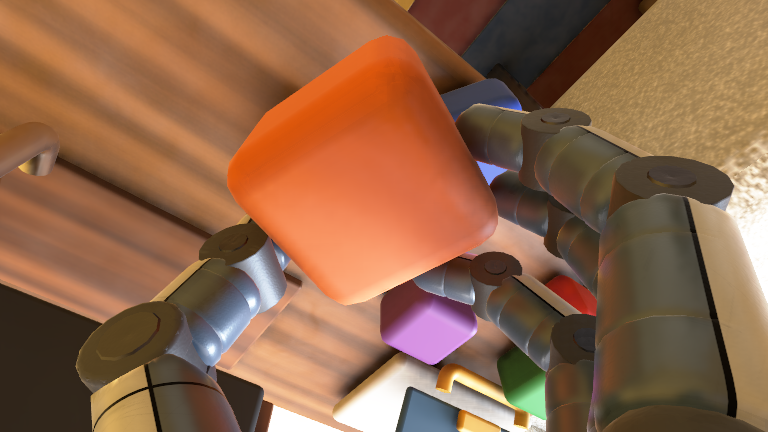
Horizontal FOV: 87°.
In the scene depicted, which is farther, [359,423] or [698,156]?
[698,156]

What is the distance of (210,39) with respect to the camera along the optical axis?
0.24m

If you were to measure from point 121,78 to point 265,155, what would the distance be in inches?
8.35

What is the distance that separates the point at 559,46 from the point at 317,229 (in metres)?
1.01

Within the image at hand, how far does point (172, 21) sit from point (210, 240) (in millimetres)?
180

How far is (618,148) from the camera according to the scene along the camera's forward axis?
0.08 metres

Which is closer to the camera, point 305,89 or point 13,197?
point 305,89

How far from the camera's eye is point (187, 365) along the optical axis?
8.2 centimetres

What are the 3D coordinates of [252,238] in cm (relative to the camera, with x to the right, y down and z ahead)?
(-3.7, 0.6, 11.4)

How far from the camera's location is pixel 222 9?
22.8 centimetres

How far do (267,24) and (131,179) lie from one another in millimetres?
152

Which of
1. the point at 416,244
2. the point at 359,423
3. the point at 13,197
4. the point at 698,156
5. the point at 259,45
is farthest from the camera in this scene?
the point at 698,156

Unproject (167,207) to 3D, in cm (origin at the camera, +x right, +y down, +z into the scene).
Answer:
(-16.1, -0.6, 30.2)

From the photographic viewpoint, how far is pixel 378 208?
104 mm

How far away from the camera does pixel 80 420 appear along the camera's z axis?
0.578 ft

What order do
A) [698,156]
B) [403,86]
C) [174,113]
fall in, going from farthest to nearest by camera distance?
[698,156], [174,113], [403,86]

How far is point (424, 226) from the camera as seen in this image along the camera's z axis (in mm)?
107

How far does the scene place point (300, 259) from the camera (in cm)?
11.4

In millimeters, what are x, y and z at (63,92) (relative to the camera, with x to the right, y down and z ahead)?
(-201, -77, 254)

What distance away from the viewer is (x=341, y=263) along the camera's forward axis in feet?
0.37

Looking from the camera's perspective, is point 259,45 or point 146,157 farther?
point 146,157

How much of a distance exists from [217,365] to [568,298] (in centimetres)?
32.4
